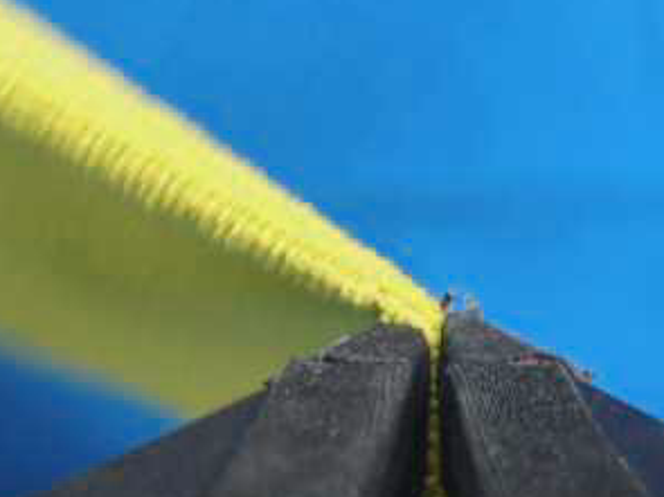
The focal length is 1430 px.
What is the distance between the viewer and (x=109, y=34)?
37.1 centimetres

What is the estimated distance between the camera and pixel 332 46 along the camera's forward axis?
361mm

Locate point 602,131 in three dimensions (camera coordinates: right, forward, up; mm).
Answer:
(65, 342, 28)

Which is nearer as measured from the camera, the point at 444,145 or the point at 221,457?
the point at 221,457

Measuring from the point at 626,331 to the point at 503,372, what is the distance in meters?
0.192

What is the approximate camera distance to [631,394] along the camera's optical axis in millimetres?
314

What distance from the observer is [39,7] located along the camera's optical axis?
14.87 inches

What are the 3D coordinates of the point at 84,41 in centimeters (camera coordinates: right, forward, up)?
(-6.3, 37.1, 5.3)

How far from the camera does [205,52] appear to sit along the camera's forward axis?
365 mm

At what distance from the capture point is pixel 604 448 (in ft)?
0.361

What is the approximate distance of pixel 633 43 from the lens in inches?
13.84

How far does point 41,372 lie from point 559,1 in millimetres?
156

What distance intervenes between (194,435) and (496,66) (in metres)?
0.250

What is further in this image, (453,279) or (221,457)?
(453,279)

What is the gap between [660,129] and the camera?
13.39 inches

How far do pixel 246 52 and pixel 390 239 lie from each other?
65 millimetres

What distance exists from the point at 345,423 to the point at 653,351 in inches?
8.29

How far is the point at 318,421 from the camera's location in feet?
0.390

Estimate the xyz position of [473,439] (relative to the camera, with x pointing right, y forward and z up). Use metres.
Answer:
(0.012, 0.117, -0.016)
